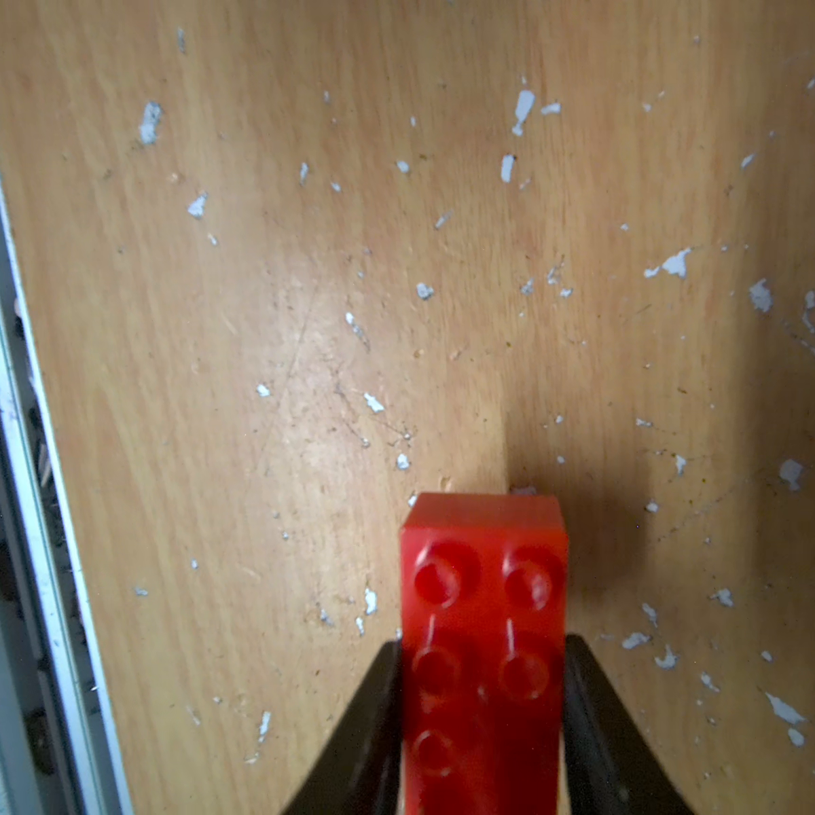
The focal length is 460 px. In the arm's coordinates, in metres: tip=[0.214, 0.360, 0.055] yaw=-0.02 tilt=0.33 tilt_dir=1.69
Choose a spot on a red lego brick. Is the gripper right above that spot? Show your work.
Red lego brick: pixel (483, 636)
Spot straight below the gripper: (472, 664)
Offset right in the image ~ 0.003 m
Offset up in the image ~ 0.014 m
Image right, in the arm's axes = (cos(yaw), sin(yaw)) = (cos(-0.02), sin(-0.02)) = (1.000, -0.020)
Image up, in the arm's axes = (-sin(yaw), cos(yaw)) = (0.020, 1.000)
Move = offset right * image right + offset up * image up = 0.003 * (1.000, -0.020) + 0.014 * (0.020, 1.000) = (0.003, 0.014) m
Goal = tip + move = (0.214, 0.360) + (0.003, 0.014) = (0.217, 0.374) m
Distance to move = sqrt(0.003**2 + 0.014**2) = 0.014 m
Lined up (within 0.02 m)? 0.014 < 0.02, so yes
